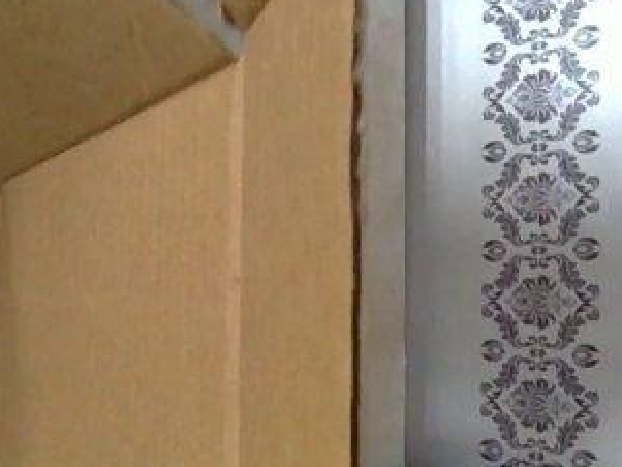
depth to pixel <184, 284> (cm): 14
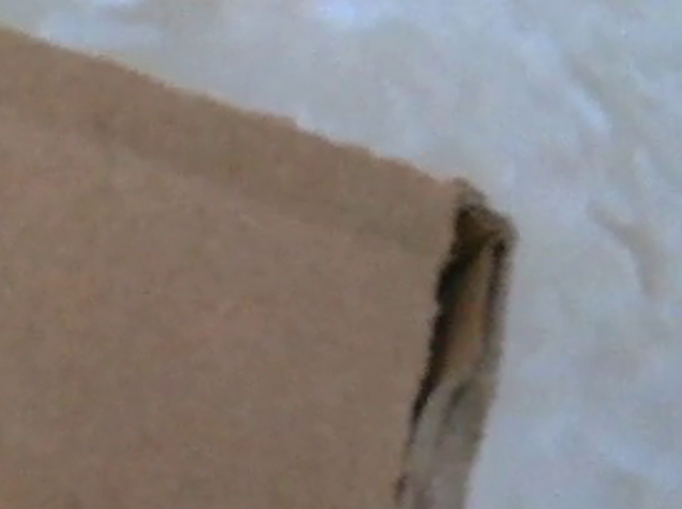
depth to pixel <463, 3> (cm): 29
